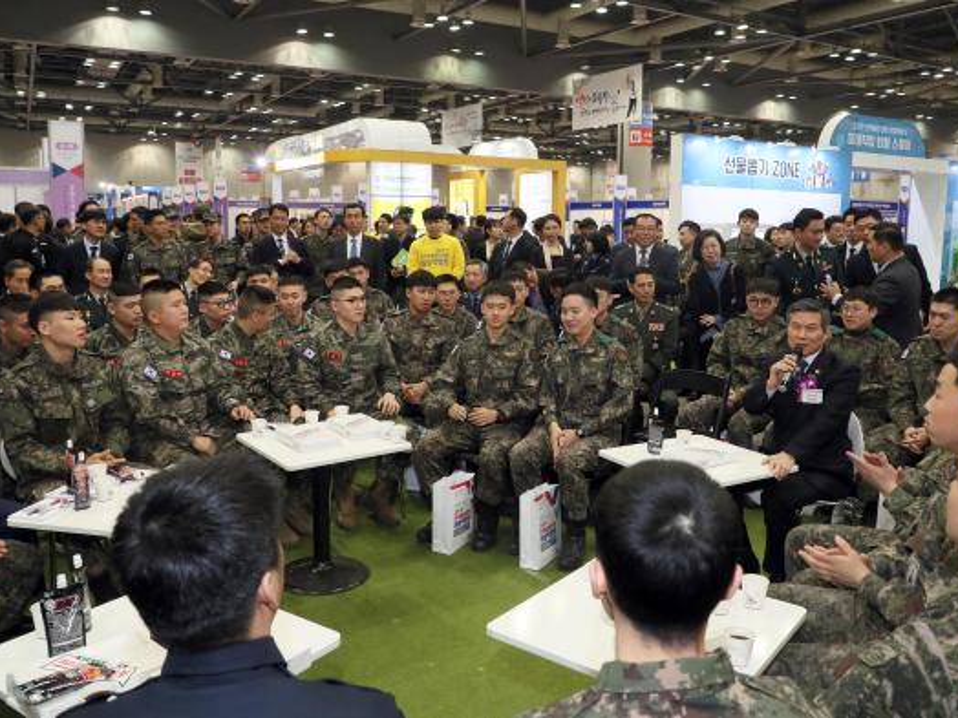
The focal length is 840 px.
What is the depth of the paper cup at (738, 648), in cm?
207.6
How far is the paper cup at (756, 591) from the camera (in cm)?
249.8
